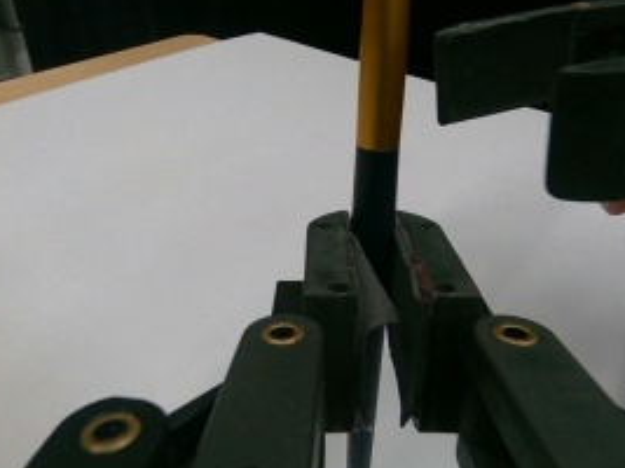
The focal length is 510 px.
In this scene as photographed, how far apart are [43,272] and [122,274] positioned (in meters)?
0.04

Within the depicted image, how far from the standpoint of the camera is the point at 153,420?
0.06m

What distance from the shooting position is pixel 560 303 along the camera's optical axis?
242mm

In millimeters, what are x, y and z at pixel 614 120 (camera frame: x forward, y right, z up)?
(92, 55, 21)

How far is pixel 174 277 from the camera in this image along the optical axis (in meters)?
0.24

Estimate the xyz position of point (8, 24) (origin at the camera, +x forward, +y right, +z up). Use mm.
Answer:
(1456, -873, 601)

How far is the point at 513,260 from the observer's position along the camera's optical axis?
0.27m

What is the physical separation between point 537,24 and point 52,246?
22.8 centimetres

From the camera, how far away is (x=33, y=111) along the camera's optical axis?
1.215 ft

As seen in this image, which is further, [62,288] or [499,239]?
[499,239]

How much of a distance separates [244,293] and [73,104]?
24.8cm

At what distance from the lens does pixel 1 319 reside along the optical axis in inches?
8.24

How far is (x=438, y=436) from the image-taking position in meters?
0.18

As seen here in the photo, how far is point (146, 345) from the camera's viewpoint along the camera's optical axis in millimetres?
204

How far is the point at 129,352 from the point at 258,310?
55mm

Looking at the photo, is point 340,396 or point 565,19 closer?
point 340,396

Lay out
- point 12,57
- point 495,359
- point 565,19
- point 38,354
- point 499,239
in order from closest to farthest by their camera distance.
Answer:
point 495,359
point 565,19
point 38,354
point 499,239
point 12,57

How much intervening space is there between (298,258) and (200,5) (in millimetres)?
1279

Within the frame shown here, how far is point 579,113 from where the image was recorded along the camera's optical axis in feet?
0.31

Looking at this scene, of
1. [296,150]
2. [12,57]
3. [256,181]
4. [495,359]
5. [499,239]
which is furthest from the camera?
[12,57]

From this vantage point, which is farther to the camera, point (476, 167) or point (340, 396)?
point (476, 167)

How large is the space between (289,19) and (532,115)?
3.101 ft

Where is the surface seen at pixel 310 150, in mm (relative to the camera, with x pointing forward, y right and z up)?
(351, -2, 57)
